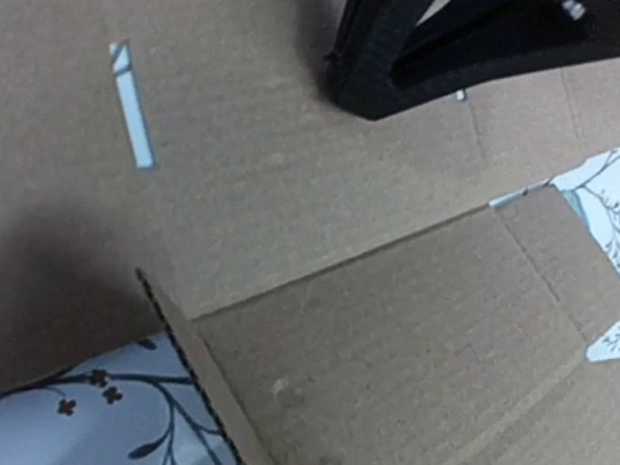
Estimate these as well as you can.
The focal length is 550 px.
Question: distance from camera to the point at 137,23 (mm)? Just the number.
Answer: 116

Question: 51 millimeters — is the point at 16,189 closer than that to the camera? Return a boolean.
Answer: false

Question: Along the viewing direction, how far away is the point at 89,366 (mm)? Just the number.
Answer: 109

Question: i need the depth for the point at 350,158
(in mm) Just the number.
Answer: 147

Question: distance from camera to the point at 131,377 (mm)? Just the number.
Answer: 114

